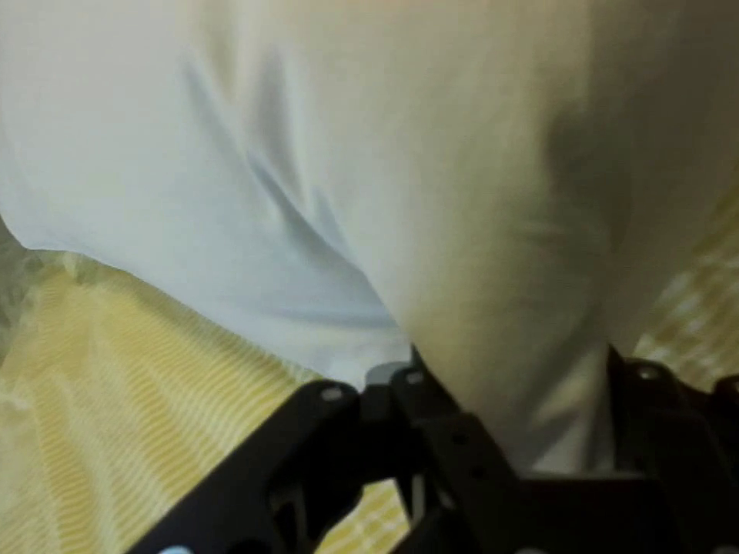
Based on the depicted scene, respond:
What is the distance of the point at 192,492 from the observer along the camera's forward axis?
0.304 feet

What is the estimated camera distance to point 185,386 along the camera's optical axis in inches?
15.04

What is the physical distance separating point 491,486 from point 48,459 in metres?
0.545

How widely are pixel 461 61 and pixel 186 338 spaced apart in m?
0.345

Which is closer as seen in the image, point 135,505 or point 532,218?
point 532,218

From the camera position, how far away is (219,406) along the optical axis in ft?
1.142

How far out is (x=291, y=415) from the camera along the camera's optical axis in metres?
0.112

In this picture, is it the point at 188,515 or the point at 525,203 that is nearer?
the point at 188,515

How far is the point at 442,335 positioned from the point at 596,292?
0.035 m

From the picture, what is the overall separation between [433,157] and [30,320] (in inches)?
29.31

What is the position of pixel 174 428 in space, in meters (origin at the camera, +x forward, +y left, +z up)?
(0.374, 0.126, -0.098)

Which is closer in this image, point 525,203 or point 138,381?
point 525,203

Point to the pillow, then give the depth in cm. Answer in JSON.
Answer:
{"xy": [396, 178], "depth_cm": 12.3}

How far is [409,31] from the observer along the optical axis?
0.117 meters

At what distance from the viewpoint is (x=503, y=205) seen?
0.378ft

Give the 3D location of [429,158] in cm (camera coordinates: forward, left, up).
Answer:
(11.8, -1.3, 2.5)

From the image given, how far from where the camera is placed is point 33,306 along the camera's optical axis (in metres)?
0.731

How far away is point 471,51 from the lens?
112 mm
